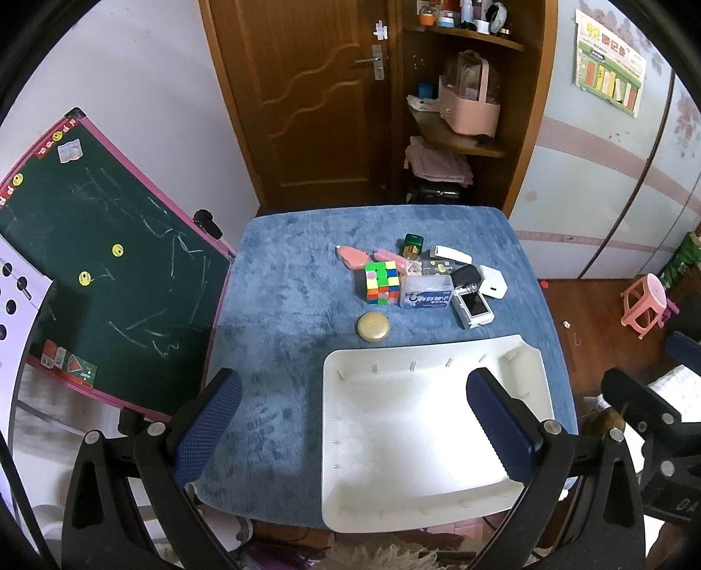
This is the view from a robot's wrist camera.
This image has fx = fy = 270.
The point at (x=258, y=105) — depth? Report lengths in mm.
around 1076 millimeters
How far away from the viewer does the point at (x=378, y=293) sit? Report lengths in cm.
around 45.1 centimeters
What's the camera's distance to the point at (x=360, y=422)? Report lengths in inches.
around 14.5 inches
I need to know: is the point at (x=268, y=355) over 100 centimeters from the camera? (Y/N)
N
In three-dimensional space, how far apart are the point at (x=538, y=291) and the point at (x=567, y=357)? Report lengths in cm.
around 91.1 centimeters
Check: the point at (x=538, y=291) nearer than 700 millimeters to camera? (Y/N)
Y
